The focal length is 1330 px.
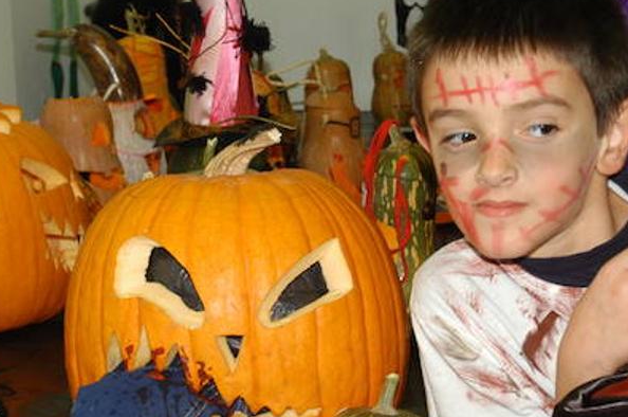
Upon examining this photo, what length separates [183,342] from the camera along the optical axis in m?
1.77

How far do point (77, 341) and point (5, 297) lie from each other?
630 mm

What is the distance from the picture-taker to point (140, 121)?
3.32 m

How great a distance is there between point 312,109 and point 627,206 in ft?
5.48

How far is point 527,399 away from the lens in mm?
1677

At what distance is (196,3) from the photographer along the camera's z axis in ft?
9.70

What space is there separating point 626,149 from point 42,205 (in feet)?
3.81

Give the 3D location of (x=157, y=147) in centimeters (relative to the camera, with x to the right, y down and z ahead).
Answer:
(-33, -13, 284)

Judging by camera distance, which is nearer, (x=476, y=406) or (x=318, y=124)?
(x=476, y=406)

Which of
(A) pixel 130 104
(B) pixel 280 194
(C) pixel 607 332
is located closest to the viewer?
(C) pixel 607 332

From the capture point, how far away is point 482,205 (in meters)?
1.68

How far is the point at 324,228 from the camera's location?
6.01 ft

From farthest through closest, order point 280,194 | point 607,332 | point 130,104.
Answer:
1. point 130,104
2. point 280,194
3. point 607,332

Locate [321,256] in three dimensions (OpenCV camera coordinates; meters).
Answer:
(0.01, 0.07, 1.82)

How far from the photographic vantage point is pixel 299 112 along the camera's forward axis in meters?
4.65

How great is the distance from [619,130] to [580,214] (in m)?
0.13

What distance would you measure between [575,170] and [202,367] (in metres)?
0.55

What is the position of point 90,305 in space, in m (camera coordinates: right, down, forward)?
(-0.30, 0.13, 1.84)

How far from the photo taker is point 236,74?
2.84 m

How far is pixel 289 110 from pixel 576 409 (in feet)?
7.84

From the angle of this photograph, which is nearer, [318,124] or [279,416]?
[279,416]

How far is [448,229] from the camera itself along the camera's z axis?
10.8 feet

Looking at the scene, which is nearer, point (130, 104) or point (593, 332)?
point (593, 332)
